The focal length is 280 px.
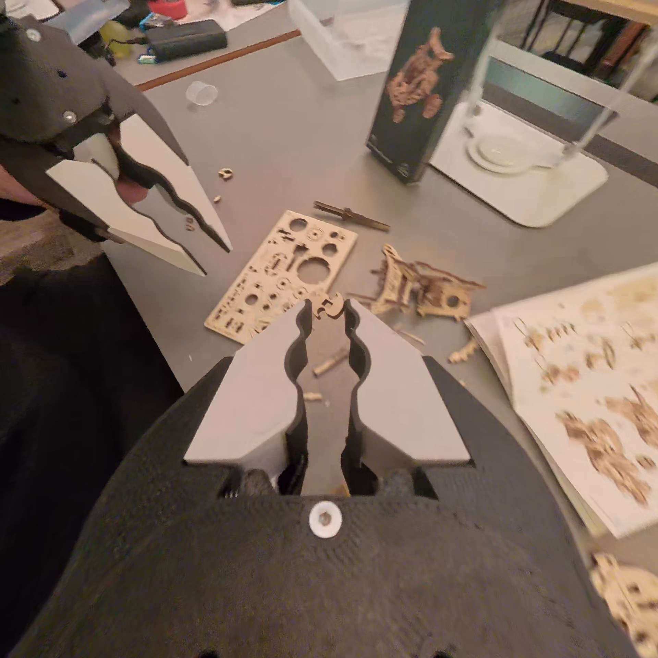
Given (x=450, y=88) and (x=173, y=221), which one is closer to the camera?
(x=450, y=88)

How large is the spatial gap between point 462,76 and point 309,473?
1.227 feet

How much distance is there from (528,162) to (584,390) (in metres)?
0.295

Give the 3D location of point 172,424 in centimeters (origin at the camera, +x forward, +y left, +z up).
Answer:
(7.0, 4.0, -2.4)

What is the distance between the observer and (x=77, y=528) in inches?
7.35

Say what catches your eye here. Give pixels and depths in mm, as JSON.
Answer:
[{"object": "dark kit box", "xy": [413, 92], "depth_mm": 292}, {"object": "open instruction booklet", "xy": [576, 384], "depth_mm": 233}, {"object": "partly built wooden model", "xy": [424, 288], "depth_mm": 267}]

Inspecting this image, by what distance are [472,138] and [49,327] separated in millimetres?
544

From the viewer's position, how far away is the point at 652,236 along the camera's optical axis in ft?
1.010

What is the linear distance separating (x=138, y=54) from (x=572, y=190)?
2.429 ft

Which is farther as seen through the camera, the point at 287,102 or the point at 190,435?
the point at 287,102

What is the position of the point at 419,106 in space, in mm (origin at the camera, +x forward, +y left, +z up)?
(291, -96, 235)

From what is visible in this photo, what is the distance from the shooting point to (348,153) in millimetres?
379

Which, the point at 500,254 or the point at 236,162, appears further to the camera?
the point at 236,162

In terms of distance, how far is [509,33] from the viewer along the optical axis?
201.2cm

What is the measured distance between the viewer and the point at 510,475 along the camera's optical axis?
60 mm

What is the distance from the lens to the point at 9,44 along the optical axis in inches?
6.00

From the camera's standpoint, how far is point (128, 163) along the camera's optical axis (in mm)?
190

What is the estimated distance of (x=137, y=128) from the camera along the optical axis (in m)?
0.187
